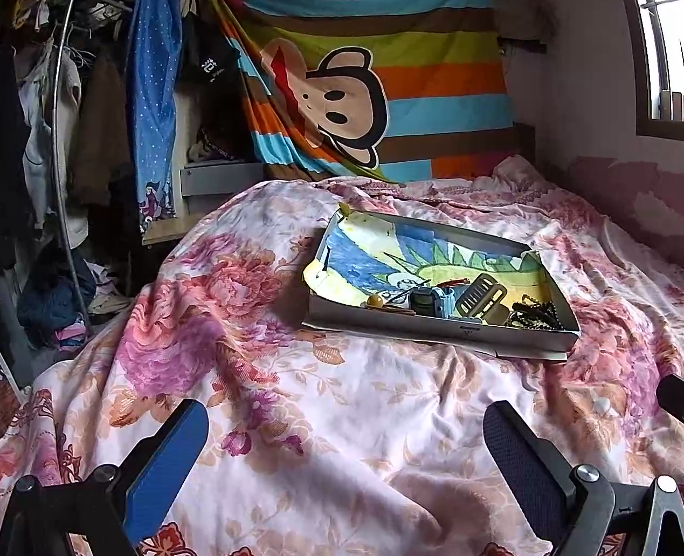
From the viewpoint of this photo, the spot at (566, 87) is 52 in away.
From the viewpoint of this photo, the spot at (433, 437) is 9 in away.
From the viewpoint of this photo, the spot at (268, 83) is 52 in away.
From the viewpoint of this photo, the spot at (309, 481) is 7 in away.
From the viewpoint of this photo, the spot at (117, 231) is 39 in away.
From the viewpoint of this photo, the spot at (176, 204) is 52 in away.
